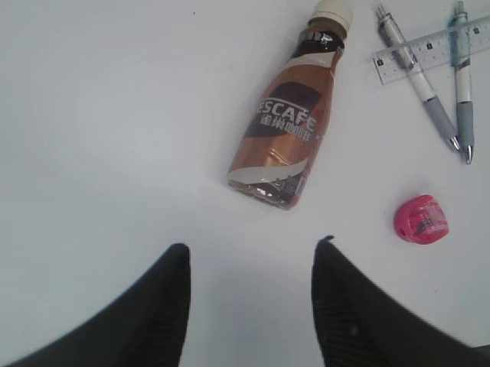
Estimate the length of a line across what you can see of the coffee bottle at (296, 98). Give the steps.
Actual span ≈ 5.1 cm
Edge pixels: (267, 86), (329, 113)
Span in the image = sqrt((329 - 267)^2 + (113 - 86)^2) = 68 px
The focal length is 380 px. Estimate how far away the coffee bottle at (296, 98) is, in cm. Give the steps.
Distance from the camera = focal length * actual span / span in the image = 380 * 5.1 / 68 = 28.5 cm
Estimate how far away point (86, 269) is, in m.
0.293
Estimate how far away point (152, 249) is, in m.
0.301
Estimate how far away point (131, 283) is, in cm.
29.8
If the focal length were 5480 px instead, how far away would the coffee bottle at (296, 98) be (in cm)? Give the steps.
Distance from the camera = focal length * actual span / span in the image = 5480 * 5.1 / 68 = 411.0 cm
